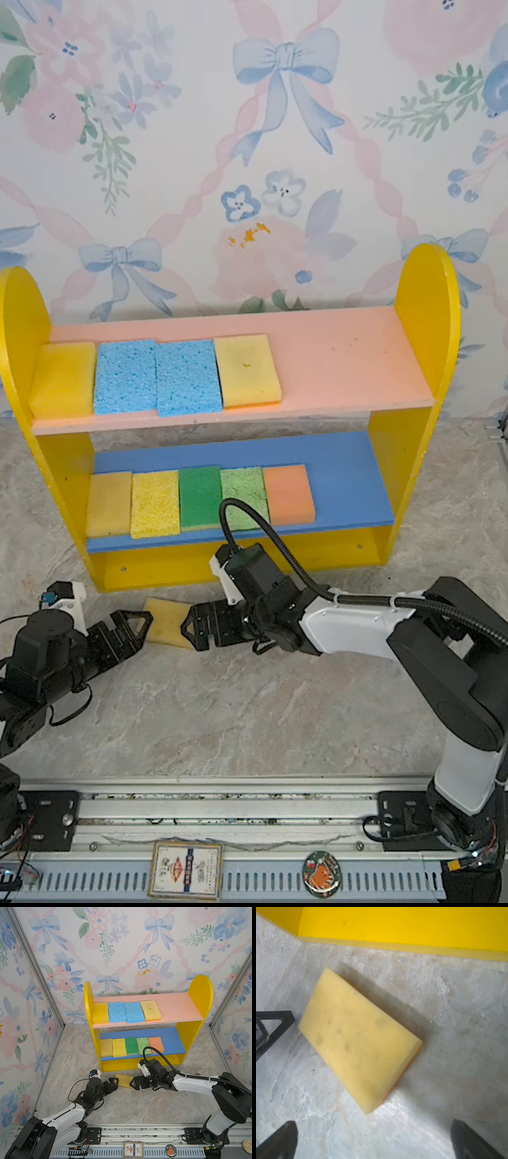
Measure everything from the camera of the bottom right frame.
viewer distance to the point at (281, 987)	23 cm.
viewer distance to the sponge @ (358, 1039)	13 cm.
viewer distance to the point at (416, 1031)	13 cm.
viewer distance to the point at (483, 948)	10 cm.
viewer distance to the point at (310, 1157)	18 cm.
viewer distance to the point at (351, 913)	16 cm.
